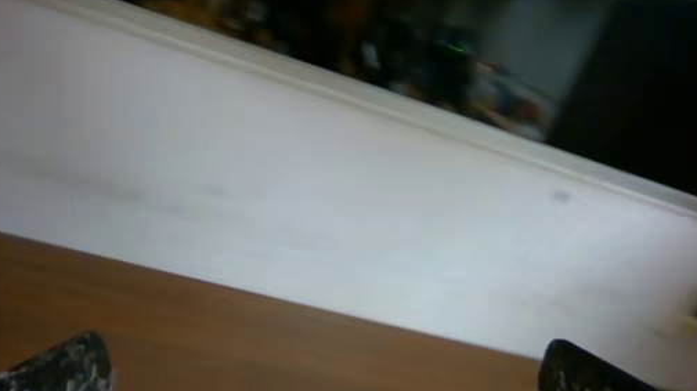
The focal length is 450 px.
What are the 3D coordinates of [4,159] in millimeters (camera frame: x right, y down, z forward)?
(-496, -52, 627)

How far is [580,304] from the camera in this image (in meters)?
0.842

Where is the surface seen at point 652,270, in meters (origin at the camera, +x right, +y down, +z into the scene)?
(0.547, 0.135, 0.819)

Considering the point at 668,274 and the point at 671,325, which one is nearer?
the point at 668,274

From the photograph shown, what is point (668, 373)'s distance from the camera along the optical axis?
94.9 centimetres

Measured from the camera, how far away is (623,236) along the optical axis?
78.0 cm

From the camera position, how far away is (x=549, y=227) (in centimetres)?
75.9

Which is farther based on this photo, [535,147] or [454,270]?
[454,270]

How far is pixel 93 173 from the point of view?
648 millimetres

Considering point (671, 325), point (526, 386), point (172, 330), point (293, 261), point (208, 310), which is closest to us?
point (172, 330)

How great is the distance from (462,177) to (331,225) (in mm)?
219

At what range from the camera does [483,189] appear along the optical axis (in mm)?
716

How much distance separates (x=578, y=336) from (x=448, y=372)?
298 millimetres

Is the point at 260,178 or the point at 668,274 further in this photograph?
the point at 668,274

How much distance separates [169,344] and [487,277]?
529mm

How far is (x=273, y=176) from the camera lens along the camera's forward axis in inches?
26.60

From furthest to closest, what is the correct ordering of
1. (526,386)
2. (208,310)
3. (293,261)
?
(526,386) > (293,261) > (208,310)

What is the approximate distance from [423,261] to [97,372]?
2.319 ft

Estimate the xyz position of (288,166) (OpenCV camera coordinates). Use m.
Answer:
(-0.090, -0.043, 0.671)

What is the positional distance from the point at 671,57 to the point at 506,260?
0.410m

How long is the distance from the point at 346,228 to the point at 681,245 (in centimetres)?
59.3

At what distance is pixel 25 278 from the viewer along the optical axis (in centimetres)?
61.8

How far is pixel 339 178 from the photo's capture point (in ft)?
2.255
